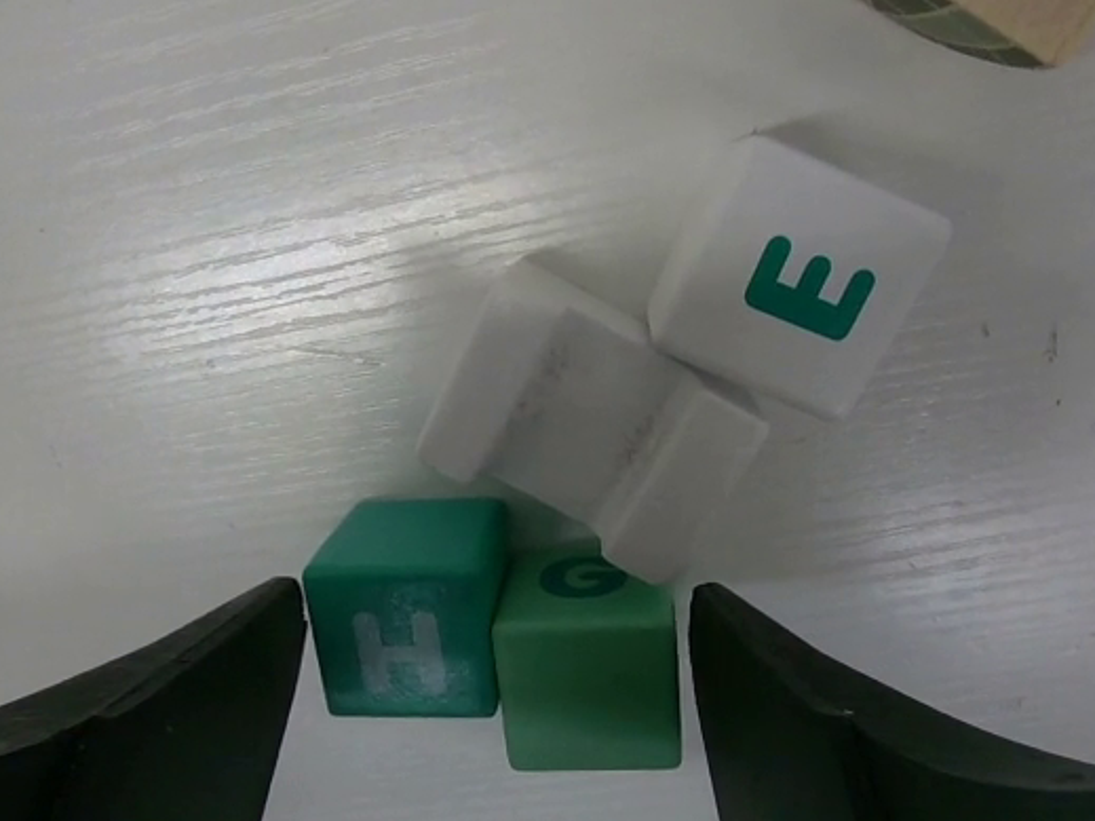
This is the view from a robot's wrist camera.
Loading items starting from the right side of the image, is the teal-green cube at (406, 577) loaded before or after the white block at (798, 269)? after
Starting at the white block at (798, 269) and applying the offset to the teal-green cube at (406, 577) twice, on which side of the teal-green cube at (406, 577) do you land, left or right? left
